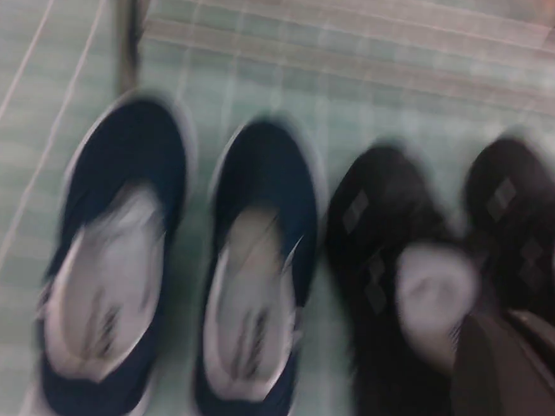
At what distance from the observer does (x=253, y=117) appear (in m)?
0.582

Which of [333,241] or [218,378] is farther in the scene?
[333,241]

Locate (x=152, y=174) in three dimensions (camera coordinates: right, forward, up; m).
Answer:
(-0.089, 0.405, 0.024)

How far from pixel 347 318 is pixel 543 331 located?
311 mm

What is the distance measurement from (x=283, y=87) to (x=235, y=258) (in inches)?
11.69

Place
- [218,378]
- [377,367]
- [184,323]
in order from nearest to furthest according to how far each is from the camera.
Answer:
1. [218,378]
2. [377,367]
3. [184,323]

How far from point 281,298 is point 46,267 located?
18.5cm

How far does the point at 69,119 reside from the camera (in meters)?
0.530

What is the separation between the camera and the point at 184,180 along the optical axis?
44.3 centimetres

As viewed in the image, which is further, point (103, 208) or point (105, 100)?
point (105, 100)

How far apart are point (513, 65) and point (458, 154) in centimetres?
21.4

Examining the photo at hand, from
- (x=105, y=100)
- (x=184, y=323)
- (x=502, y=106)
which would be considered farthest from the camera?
(x=502, y=106)

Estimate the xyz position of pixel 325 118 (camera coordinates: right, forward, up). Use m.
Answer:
(0.051, 0.601, 0.094)

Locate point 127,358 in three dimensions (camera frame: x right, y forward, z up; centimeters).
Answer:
(-8.4, 31.8, -8.4)

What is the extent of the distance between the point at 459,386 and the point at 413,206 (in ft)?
1.036

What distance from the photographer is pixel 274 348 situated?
0.347 metres

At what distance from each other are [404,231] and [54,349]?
235 millimetres

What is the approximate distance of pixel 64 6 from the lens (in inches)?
25.37

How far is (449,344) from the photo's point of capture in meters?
0.351

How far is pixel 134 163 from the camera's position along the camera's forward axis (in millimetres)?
405

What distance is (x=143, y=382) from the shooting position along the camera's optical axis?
343 mm

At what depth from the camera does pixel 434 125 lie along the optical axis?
0.630m

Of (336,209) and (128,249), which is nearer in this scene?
(128,249)
